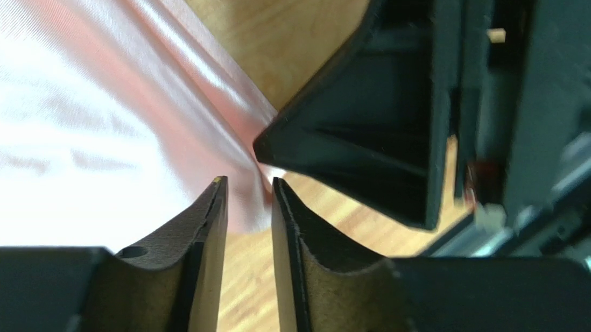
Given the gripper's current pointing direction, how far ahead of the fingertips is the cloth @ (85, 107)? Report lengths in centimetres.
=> 3.0 cm ahead.
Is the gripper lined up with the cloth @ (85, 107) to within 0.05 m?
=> no
